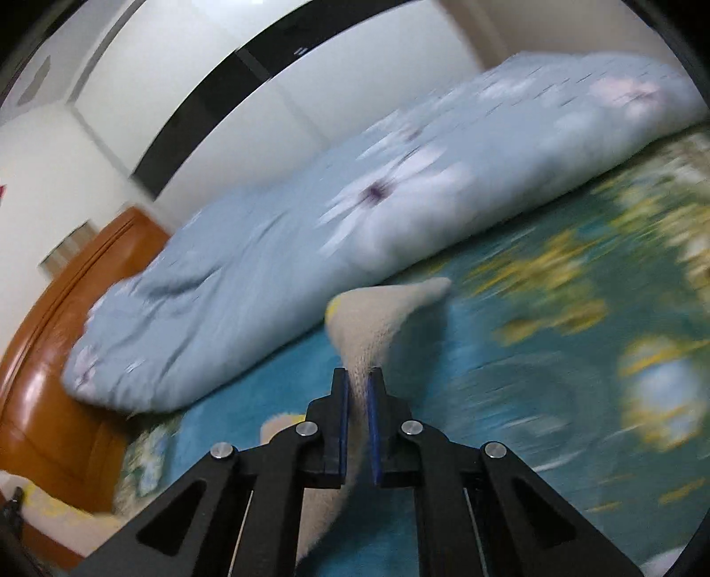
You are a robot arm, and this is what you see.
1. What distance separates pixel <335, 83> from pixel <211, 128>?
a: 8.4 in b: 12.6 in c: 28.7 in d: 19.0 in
c
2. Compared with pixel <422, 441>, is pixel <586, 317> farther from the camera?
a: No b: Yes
b
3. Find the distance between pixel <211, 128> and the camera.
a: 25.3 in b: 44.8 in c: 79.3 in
b
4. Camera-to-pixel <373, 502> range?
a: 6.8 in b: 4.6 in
a
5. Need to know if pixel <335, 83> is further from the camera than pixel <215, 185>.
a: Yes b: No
b
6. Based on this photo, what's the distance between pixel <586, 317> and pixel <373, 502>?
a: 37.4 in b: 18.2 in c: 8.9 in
c
